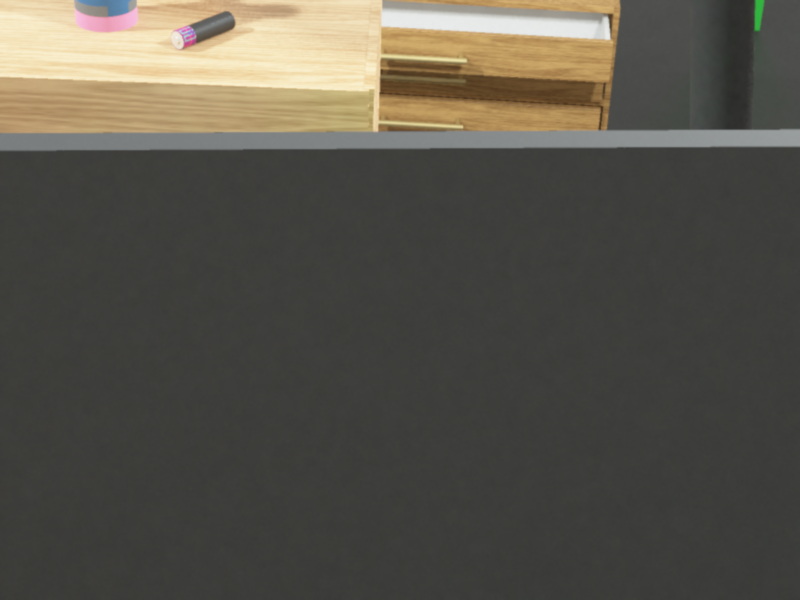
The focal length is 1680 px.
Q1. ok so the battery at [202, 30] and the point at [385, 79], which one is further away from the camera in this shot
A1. the point at [385, 79]

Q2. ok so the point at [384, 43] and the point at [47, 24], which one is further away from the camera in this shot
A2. the point at [384, 43]

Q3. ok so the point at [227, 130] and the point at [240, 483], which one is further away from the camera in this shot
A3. the point at [227, 130]

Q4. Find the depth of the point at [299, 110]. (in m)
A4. ~1.48 meters

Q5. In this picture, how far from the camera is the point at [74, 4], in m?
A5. ~1.56 meters

